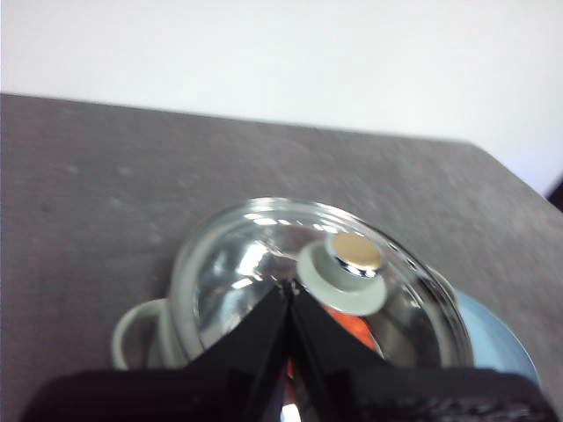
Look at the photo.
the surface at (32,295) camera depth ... 15.2 inches.
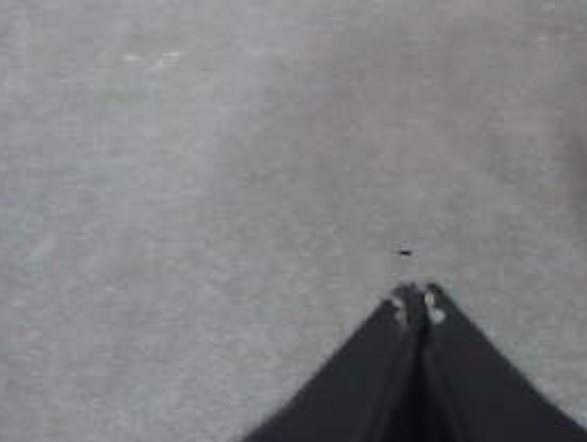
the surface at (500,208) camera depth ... 12.4 inches.
